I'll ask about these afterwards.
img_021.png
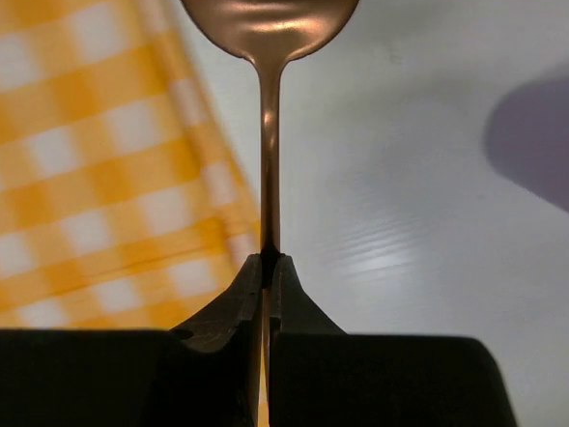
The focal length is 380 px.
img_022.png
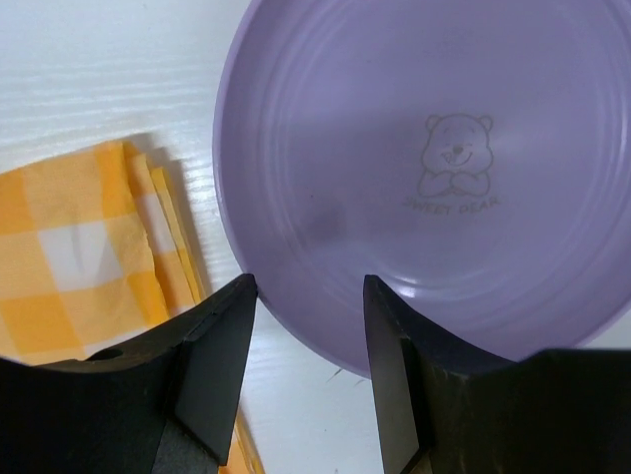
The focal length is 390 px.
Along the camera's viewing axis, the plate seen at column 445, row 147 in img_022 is 16.3 cm out.
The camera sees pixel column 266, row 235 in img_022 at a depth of 15.9 cm.
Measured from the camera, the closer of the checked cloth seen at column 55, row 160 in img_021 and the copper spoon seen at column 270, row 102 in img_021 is the copper spoon.
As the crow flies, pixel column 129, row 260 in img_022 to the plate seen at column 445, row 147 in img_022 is 13.9 cm.
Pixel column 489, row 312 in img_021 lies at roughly 27.1 cm from the camera.
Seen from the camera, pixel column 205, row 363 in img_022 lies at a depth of 8.8 cm.
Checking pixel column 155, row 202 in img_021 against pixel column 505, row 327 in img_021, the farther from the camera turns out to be pixel column 505, row 327 in img_021.
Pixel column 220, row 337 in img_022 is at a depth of 10.0 cm.
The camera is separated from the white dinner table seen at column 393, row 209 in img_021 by 24.4 cm.
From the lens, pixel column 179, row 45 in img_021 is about 20.7 cm away.
